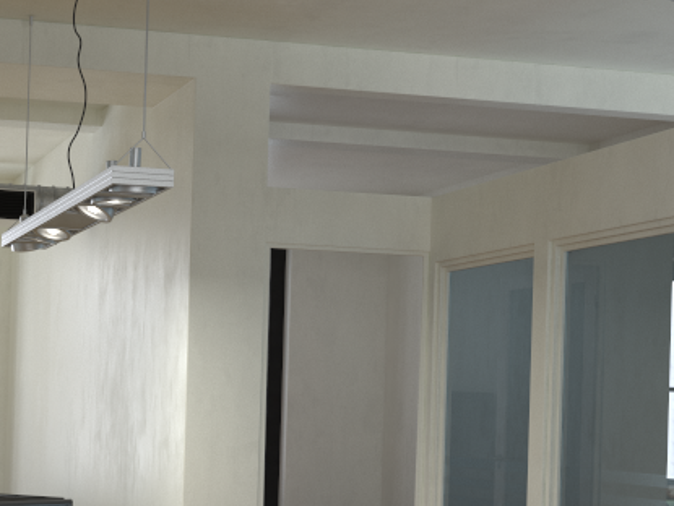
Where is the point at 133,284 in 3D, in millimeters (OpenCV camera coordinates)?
(-1579, 238, 11302)

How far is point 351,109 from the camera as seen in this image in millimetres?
12708

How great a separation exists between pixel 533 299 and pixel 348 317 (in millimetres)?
8663

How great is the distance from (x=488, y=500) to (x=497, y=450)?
0.35 m

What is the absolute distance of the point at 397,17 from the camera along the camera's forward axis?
9.82 m

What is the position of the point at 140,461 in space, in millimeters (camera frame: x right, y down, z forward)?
(-1467, 1576, 10827)

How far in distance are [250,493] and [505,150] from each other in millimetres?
5273

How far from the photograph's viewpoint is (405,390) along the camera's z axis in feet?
57.5

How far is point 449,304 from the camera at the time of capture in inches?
415

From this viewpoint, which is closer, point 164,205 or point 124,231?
point 164,205

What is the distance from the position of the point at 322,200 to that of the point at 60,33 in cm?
217

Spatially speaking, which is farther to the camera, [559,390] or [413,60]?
[413,60]

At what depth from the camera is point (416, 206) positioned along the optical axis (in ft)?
35.0

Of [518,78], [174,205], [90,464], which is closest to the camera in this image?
[174,205]

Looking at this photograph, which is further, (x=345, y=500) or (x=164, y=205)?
(x=345, y=500)

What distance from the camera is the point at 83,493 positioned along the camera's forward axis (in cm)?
1247

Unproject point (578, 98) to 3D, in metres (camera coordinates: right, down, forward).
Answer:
(1.70, -1.11, 11.26)

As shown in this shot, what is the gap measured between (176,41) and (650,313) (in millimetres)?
3714

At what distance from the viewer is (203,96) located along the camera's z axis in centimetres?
1013

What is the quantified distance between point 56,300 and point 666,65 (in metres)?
5.96

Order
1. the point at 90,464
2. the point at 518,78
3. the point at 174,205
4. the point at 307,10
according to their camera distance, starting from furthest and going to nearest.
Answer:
1. the point at 90,464
2. the point at 518,78
3. the point at 174,205
4. the point at 307,10

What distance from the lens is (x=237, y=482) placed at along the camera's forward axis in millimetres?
9970

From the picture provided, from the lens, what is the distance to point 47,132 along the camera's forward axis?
13.6m
